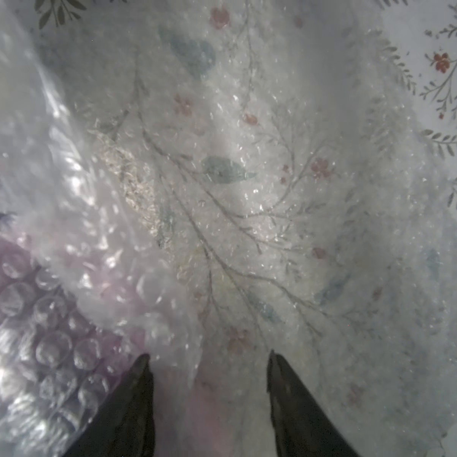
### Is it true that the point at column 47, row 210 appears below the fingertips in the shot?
No.

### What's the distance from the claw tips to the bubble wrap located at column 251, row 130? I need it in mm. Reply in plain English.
Distance from the fingertips to the bubble wrap located at column 251, row 130: 116 millimeters.

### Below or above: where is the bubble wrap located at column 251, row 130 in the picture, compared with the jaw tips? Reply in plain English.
The bubble wrap located at column 251, row 130 appears above the jaw tips in the picture.

